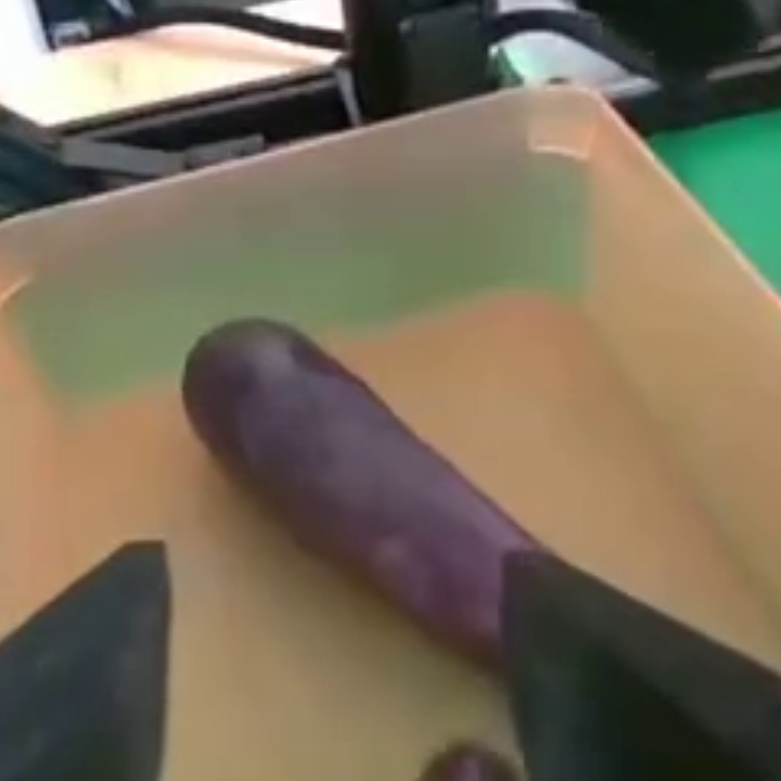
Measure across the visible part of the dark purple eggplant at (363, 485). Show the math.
Actual size ≈ 3.7 cm
Edge pixels: (309, 545), (412, 432)
Size in the image = √((412 − 309)² + (545 − 432)²) = 153 px
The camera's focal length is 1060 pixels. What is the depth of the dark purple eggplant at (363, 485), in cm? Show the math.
Distance from the camera = focal length × actual size ÷ size in the image = 1060 × 3.7 ÷ 153 = 25.6 cm
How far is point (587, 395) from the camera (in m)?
0.304
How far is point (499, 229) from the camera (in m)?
0.324
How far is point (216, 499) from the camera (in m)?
0.301
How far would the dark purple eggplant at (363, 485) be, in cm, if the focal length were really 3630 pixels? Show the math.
Distance from the camera = focal length × actual size ÷ size in the image = 3630 × 3.7 ÷ 153 = 87.8 cm
